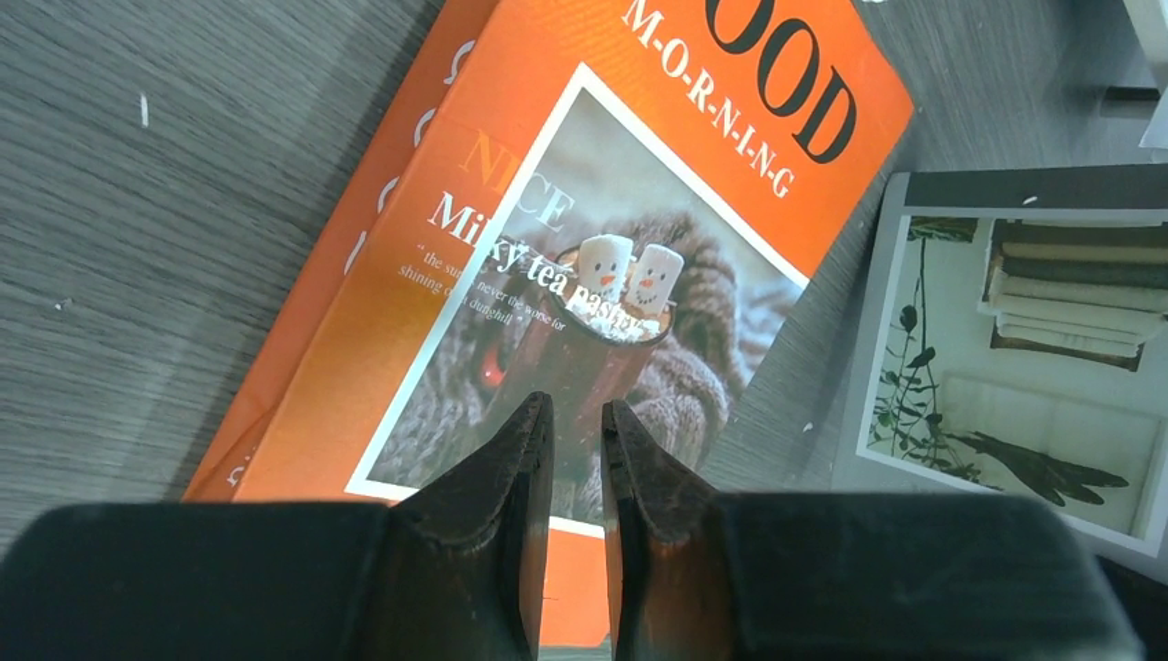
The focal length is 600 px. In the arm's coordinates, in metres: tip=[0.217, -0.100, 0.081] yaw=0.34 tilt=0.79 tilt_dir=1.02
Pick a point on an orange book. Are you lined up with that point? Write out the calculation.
Orange book: at (663, 137)
Where the gripper would land if it went straight down: (492, 352)
Offset right in the picture ~ 0.063 m
Offset up in the picture ~ 0.058 m
Picture right, in the arm's axes = (cos(yaw), sin(yaw)) = (cos(0.34), sin(0.34)) = (0.943, 0.333)
Picture up, in the arm's axes = (-sin(yaw), cos(yaw)) = (-0.333, 0.943)
Move = offset right * picture right + offset up * picture up = 0.063 * (0.943, 0.333) + 0.058 * (-0.333, 0.943) = (0.040, 0.076) m
Goal = tip + move = (0.217, -0.100) + (0.040, 0.076) = (0.257, -0.024) m
Length of the move = sqrt(0.040**2 + 0.076**2) = 0.086 m
Lined up (within 0.02 m)? 0.086 >= 0.02, so no
